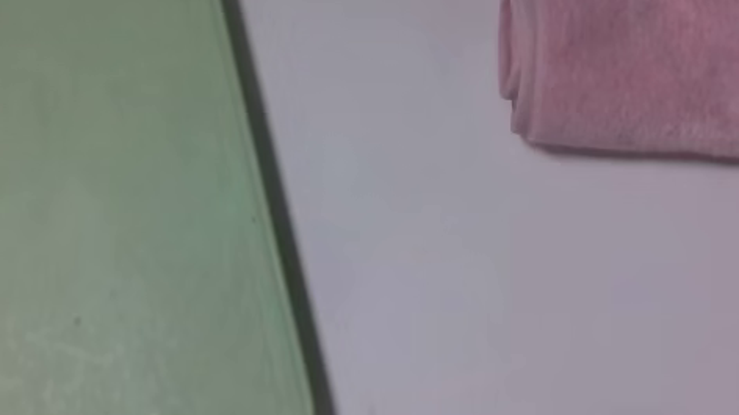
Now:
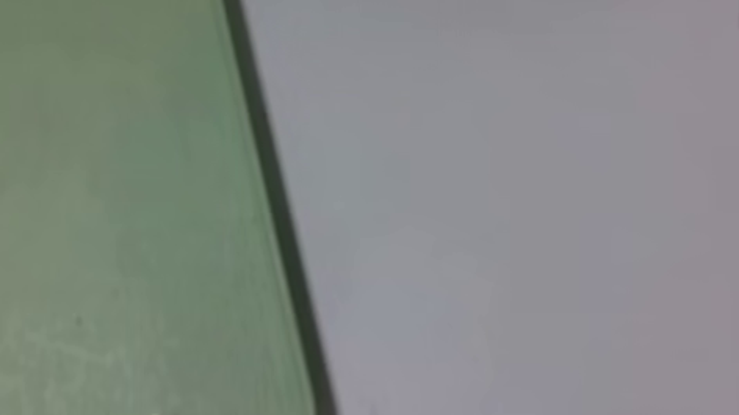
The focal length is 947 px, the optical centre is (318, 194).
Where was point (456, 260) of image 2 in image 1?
[511, 257]
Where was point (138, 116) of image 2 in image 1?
[186, 111]
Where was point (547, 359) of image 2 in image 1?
[606, 357]
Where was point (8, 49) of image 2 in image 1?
[54, 44]
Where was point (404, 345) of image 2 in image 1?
[459, 342]
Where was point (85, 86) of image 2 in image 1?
[132, 81]
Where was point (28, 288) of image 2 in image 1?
[78, 284]
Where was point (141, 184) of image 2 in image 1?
[190, 179]
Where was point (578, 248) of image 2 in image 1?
[636, 244]
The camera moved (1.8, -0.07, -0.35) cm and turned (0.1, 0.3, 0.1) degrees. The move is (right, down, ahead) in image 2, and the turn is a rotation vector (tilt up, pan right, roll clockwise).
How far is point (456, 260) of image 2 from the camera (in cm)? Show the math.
Match in image 1: (511, 257)
Lens distortion: small
Corrected for the turn = (511, 257) rotated by (-0.1, -0.3, -0.1) degrees = (506, 258)
Parallax in x = 506 - 456 = 50 px
Pixels from centre = 506 - 318 = 188 px
Depth = (focal length * move right - pixels from centre * move ahead) / parallax = (947 * 1.8 - 188 * (-0.35)) / 50 = (1704.6 - (-65.8)) / 50 = 1770.4 / 50 = 35.4 cm
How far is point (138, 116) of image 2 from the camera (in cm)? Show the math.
Match in image 1: (186, 111)
Lens distortion: small
Corrected for the turn = (186, 111) rotated by (-0.1, -0.3, -0.1) degrees = (181, 113)
Parallax in x = 181 - 138 = 43 px
Pixels from centre = 181 - 318 = -137 px
Depth = (focal length * move right - pixels from centre * move ahead) / parallax = (947 * 1.8 - (-137) * (-0.35)) / 43 = (1704.6 - 47.95) / 43 = 1656.65 / 43 = 38.5 cm
